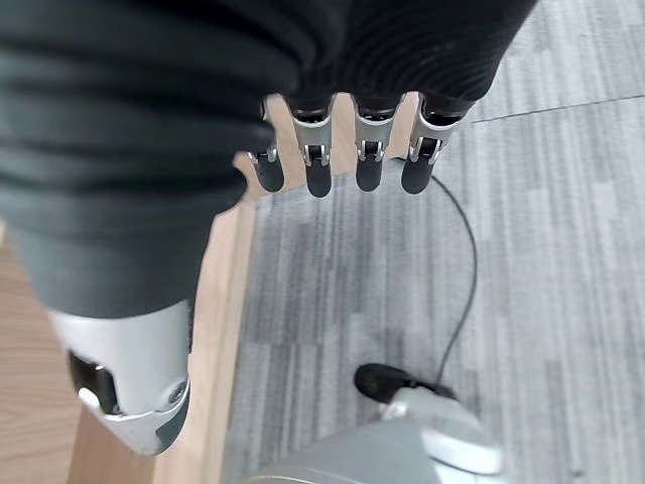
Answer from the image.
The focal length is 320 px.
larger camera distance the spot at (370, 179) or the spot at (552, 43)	spot at (552, 43)
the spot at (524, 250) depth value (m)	0.58
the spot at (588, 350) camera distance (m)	0.51
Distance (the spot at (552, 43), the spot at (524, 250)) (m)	0.48
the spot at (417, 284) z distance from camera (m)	0.63
